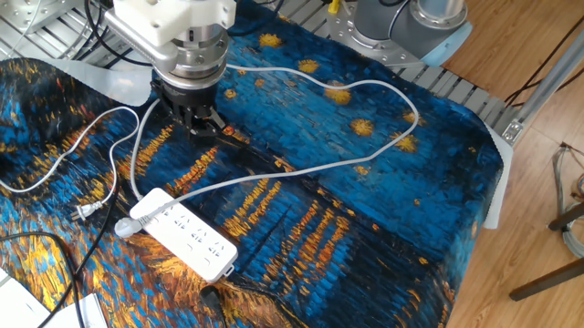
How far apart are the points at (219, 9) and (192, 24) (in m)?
0.031
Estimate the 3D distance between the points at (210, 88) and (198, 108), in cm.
4.8
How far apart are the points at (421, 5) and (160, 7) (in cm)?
58.6
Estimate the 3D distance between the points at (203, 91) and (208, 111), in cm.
4.5
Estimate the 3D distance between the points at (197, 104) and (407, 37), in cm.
54.7
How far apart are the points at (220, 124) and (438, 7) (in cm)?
49.6
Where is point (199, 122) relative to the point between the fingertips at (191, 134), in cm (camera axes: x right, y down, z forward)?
2.3, -1.4, -4.8
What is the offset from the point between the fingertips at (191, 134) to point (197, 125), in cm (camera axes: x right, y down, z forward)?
2.2, -1.0, -5.1
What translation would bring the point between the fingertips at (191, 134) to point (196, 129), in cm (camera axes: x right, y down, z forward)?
2.1, -0.3, -5.4
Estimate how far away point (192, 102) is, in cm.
53.6
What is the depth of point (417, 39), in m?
0.879
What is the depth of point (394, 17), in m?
0.901
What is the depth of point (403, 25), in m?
0.894
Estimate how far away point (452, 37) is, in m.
0.843
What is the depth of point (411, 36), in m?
0.889
